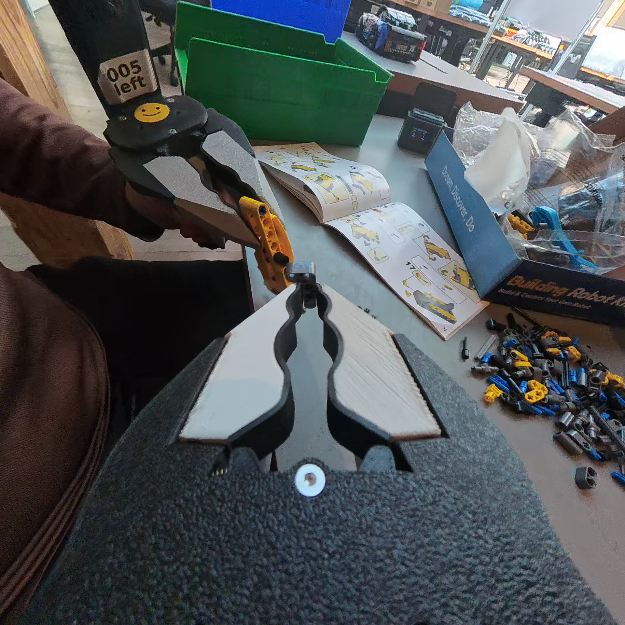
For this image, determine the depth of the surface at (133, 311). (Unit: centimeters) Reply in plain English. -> 30.5 cm, roughly.
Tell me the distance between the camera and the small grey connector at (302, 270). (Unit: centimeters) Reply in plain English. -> About 13.4 cm.
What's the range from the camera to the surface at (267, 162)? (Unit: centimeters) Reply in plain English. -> I'd estimate 34.5 cm.
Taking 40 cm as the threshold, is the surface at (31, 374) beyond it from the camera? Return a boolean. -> False
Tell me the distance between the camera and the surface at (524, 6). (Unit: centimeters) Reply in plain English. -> The surface at (524, 6) sits about 209.6 cm away.
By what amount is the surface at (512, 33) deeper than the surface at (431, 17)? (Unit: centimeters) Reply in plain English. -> The surface at (512, 33) is farther by 137.1 cm.
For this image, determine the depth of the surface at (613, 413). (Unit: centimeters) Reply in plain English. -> Its depth is about 22.3 cm.
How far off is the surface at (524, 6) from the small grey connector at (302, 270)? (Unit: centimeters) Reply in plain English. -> Approximately 355.2 cm.
